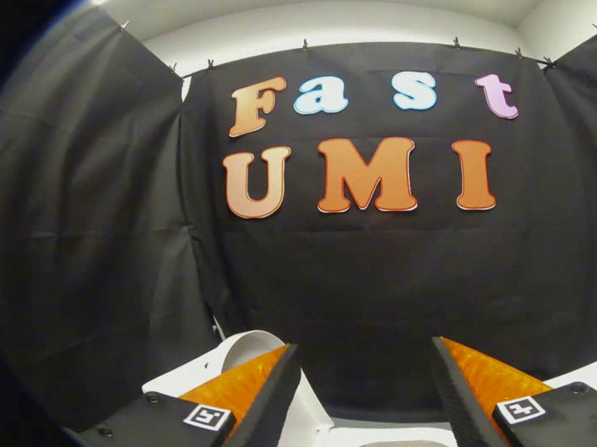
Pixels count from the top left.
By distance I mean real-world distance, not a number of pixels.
how far the point at (166, 220) from the point at (388, 312)
Reply in plain English.
My estimate is 1085 millimeters.
distance camera the point at (229, 202)
Reply in plain English.
About 1196 millimeters.
I'd like to know the distance between the point at (229, 202) and the point at (366, 178). Reply in plain English.
About 599 millimeters.
Say how far the point at (481, 330) is from the point at (370, 388). Reply in plain English.
Close to 582 millimeters.
Give the depth of the point at (370, 388) relative to the camera. Reply in plain English.
I'd say 1007 millimeters.
